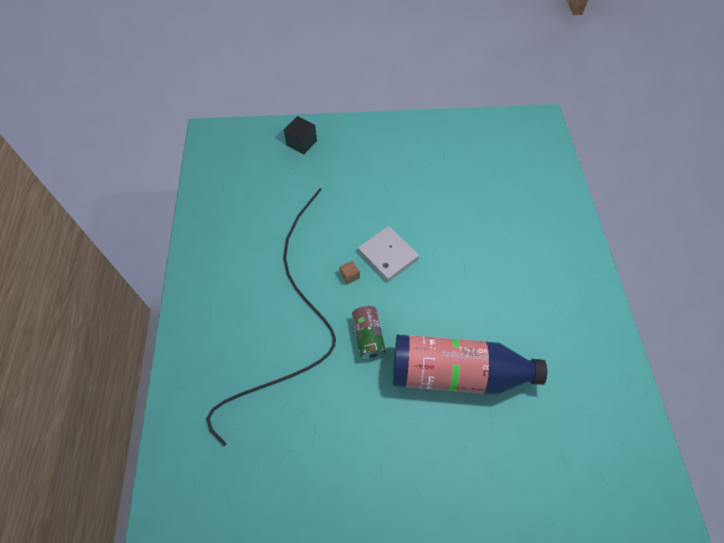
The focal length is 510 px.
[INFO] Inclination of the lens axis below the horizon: 61°
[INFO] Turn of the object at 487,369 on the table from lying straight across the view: 5°
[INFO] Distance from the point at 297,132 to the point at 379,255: 9.7 in
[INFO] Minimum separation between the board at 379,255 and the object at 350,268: 0.8 in
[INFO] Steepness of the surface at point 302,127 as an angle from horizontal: 0°
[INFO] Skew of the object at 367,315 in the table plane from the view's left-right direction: 79°
